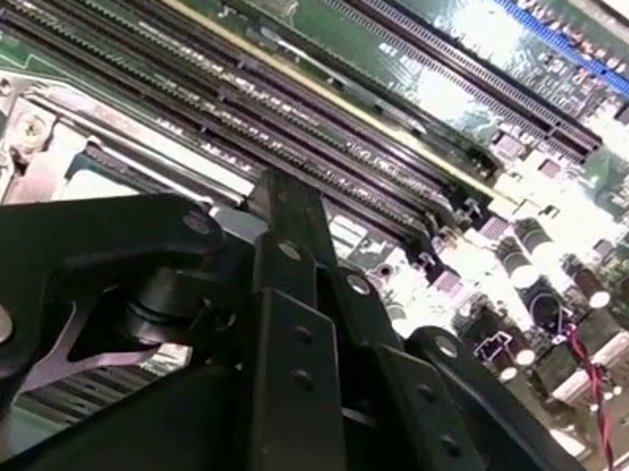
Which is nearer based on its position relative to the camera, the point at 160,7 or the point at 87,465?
the point at 87,465

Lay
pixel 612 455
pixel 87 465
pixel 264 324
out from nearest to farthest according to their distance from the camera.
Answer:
pixel 87 465 < pixel 264 324 < pixel 612 455

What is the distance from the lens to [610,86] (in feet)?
0.577

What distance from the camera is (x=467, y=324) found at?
0.218m

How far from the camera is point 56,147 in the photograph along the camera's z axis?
0.168 metres

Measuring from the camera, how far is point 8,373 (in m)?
0.067

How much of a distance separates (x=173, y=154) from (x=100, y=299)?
7.9 cm

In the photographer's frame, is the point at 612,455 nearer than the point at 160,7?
No

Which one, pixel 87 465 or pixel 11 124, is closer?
pixel 87 465

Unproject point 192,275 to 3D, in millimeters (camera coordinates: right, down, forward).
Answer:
(-21, 7, 107)

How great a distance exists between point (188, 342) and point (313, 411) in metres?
0.040

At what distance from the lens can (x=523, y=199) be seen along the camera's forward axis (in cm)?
19.7

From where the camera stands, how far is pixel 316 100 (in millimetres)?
171

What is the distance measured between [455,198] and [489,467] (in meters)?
0.090

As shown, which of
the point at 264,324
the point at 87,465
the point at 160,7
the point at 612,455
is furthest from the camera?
the point at 612,455

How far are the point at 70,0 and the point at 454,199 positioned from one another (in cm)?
11.7

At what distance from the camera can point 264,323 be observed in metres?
0.092

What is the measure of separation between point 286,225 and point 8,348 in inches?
2.95

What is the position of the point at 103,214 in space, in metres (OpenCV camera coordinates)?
(-0.035, -0.004, 0.101)

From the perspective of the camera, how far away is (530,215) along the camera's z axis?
7.87 inches

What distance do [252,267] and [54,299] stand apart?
39 millimetres

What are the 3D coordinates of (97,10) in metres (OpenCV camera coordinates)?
(-0.056, -0.058, 0.155)

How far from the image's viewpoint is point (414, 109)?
0.584 feet
